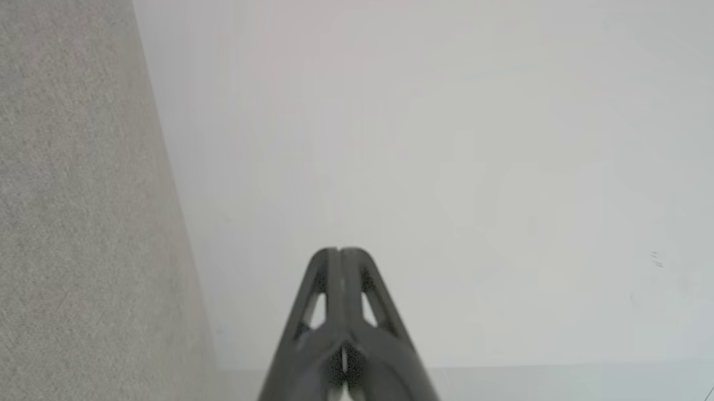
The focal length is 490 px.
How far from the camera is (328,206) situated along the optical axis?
657mm

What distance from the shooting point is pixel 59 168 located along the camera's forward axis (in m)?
0.240

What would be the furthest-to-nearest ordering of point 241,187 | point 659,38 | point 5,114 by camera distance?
point 241,187
point 659,38
point 5,114

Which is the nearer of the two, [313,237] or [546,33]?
[546,33]

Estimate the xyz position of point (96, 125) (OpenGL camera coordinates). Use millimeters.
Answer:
(-151, 44, -278)

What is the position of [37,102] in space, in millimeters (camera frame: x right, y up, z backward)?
(-150, 46, -223)

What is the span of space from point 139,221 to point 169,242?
0.070 m

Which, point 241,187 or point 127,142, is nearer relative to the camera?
point 127,142

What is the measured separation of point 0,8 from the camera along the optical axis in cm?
20.0

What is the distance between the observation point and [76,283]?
252 millimetres

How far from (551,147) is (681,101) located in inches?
5.50

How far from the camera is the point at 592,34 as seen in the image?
19.69 inches

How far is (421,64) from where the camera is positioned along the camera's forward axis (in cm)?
53.4

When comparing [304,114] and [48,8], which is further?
[304,114]

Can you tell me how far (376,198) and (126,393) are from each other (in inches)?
15.55

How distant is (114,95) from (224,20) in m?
0.256

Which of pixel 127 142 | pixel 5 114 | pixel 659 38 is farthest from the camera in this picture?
pixel 659 38

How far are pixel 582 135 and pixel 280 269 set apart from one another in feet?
1.452

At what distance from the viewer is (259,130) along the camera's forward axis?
59.8 cm

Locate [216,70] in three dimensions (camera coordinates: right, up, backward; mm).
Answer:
(-162, 149, -554)

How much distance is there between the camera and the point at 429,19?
19.98 inches

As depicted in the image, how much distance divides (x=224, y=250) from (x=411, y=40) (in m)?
0.403

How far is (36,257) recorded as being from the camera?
0.720ft
